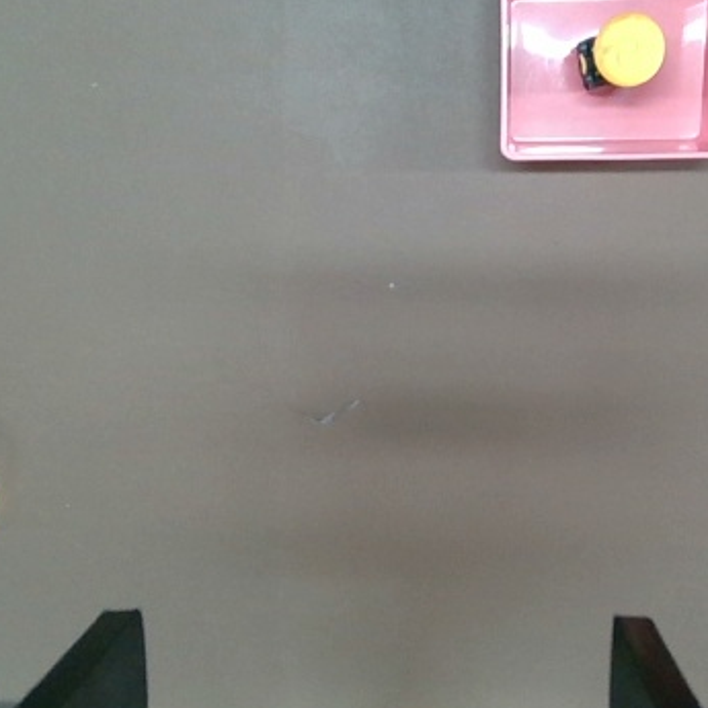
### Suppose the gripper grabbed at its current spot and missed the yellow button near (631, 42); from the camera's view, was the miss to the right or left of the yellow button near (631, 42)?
left

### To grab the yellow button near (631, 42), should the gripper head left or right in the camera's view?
right

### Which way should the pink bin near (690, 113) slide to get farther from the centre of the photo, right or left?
right

